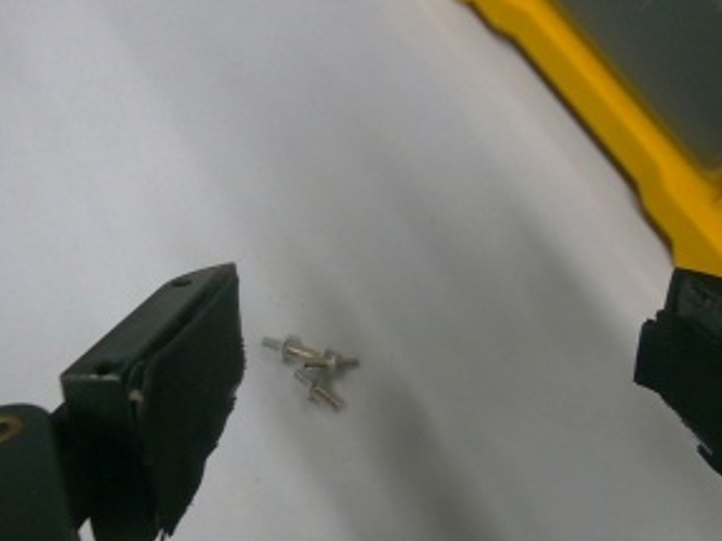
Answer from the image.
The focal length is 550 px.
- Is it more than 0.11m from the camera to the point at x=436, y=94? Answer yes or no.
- Yes.
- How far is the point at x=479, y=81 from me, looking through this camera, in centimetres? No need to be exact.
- 22cm.
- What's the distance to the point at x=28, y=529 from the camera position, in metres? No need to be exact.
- 0.05m.
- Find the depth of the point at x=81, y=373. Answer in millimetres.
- 66mm.
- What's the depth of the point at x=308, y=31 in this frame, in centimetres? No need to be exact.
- 22cm.
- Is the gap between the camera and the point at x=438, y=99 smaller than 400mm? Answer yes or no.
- Yes.
